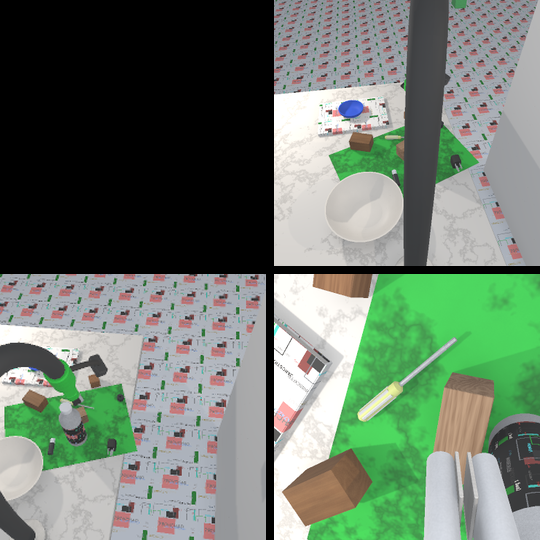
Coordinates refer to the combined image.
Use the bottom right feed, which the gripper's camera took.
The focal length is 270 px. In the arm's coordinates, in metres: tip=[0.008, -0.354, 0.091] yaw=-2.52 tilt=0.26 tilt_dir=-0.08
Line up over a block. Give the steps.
Block: pixel (464, 416)
Where the gripper would land: (472, 407)
Error right in the picture ≈ -0.005 m
Error up in the picture ≈ -0.007 m
Picture right, in the arm's axes = (cos(yaw), sin(yaw)) = (cos(-2.52), sin(-2.52)) = (-0.813, -0.582)
Picture up, in the arm's axes = (-sin(yaw), cos(yaw)) = (0.582, -0.813)
Move = error right × picture right + error up × picture up = -0.005 × (-0.813, -0.582) + (-0.007) × (0.582, -0.813) = (0.000, 0.009) m
Goal = tip + move = (0.008, -0.354) + (0.000, 0.009) = (0.008, -0.345) m
Distance to move = √(0.000² + 0.009²) = 0.009 m
Lined up before the move (within 0.02 m)? 0.009 < 0.02, so yes
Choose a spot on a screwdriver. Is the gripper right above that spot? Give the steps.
Screwdriver: pixel (396, 387)
Where the gripper would land: (472, 407)
Error right in the picture ≈ -0.062 m
Error up in the picture ≈ -0.002 m
Picture right, in the arm's axes = (cos(yaw), sin(yaw)) = (cos(-2.52), sin(-2.52)) = (-0.813, -0.582)
Picture up, in the arm's axes = (-sin(yaw), cos(yaw)) = (0.582, -0.813)
Move = error right × picture right + error up × picture up = -0.062 × (-0.813, -0.582) + (-0.002) × (0.582, -0.813) = (0.049, 0.038) m
Goal = tip + move = (0.008, -0.354) + (0.049, 0.038) = (0.057, -0.316) m
Distance to move = √(0.049² + 0.038²) = 0.062 m
Lined up (within 0.02 m)? 0.062 ≥ 0.02, so no
